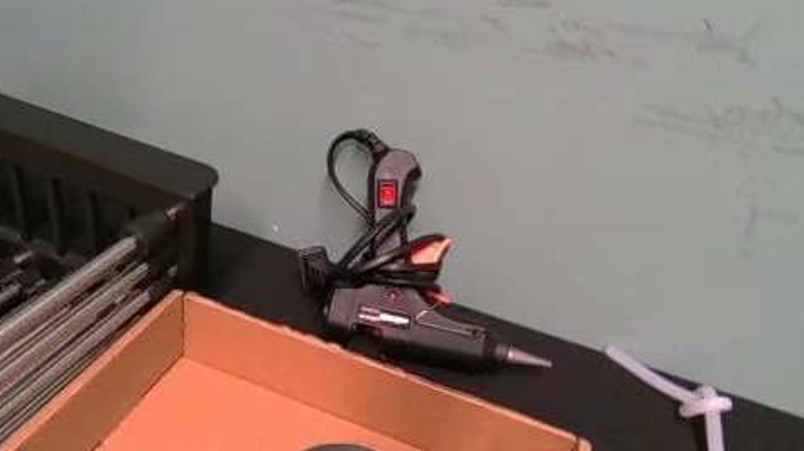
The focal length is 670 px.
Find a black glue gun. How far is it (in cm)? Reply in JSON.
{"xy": [382, 293], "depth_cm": 35.1}
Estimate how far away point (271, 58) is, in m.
0.367
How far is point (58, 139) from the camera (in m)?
0.319
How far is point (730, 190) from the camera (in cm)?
32.0
